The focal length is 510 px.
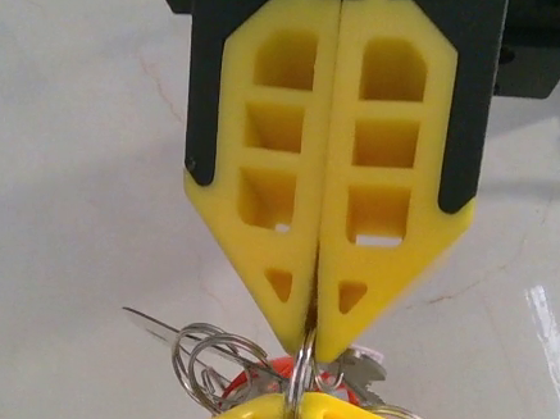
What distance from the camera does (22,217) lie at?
37.3 centimetres

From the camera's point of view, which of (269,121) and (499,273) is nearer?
(269,121)

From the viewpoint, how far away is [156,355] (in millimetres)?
303

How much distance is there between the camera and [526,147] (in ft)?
1.127

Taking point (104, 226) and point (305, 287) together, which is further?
point (104, 226)

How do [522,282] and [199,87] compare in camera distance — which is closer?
[199,87]

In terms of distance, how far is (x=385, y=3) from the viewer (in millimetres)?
84

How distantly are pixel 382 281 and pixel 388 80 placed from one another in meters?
0.036

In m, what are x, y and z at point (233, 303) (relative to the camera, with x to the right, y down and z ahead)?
(-0.029, 0.059, 0.314)

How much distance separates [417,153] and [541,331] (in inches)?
9.62

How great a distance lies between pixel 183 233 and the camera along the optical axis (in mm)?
345

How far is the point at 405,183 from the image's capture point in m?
0.084

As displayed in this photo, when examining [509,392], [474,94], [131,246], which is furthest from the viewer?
[131,246]

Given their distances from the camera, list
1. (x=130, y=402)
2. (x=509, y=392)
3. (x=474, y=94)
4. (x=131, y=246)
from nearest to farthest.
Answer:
1. (x=474, y=94)
2. (x=509, y=392)
3. (x=130, y=402)
4. (x=131, y=246)

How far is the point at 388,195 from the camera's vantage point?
0.287ft

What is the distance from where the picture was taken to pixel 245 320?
307mm

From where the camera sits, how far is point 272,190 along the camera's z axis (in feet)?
0.312

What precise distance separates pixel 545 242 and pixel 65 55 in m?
0.420

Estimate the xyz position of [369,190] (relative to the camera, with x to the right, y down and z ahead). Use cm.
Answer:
(1.5, -0.3, 8.7)

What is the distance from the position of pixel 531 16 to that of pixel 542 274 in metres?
0.223

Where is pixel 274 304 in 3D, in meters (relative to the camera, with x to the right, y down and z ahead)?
(-0.001, 0.017, 0.091)

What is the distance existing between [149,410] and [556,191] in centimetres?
28.7

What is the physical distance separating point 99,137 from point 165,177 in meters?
0.075
